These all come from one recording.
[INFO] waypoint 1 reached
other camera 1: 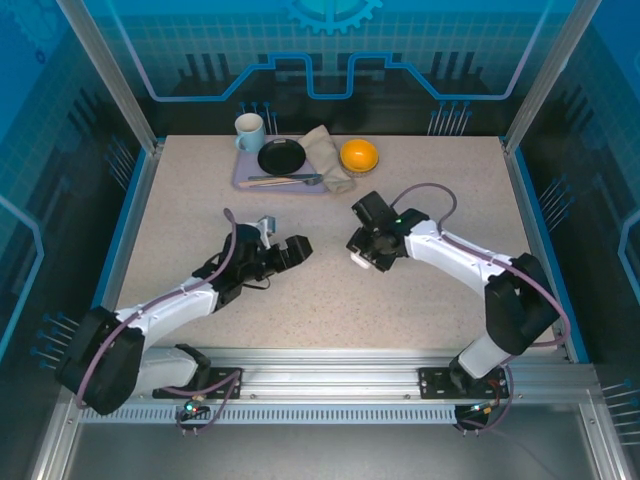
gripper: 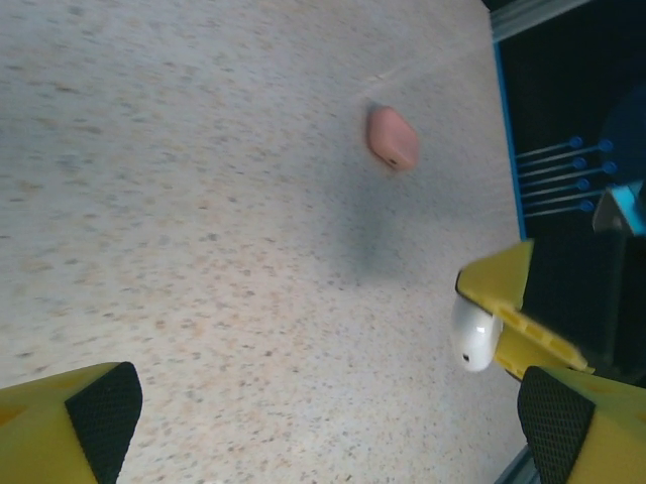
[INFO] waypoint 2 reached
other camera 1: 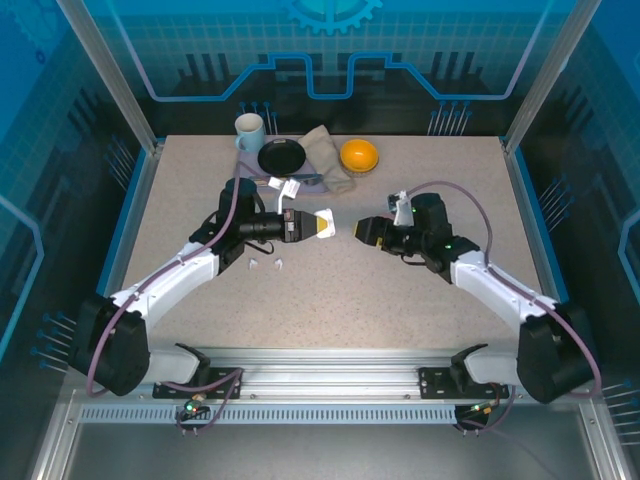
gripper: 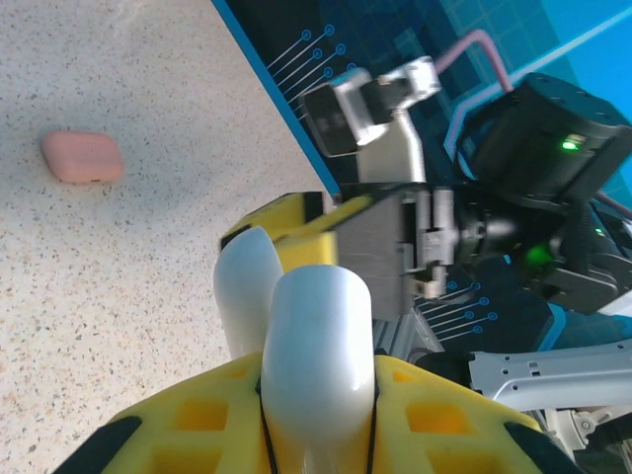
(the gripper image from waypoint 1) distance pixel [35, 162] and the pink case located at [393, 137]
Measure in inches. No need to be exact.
Approx. 10 in.
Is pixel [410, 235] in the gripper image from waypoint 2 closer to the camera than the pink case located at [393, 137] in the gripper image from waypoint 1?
Yes.
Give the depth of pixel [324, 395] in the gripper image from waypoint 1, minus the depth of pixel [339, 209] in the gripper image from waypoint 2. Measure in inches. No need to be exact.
3 in.
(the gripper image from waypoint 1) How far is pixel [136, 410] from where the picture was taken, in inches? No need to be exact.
Approx. 4 in.
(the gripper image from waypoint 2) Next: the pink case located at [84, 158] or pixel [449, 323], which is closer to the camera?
The pink case located at [84, 158].
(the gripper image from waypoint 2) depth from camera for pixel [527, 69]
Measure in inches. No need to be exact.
Approx. 23 in.
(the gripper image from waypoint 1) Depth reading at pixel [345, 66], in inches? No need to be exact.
Approx. 13 in.
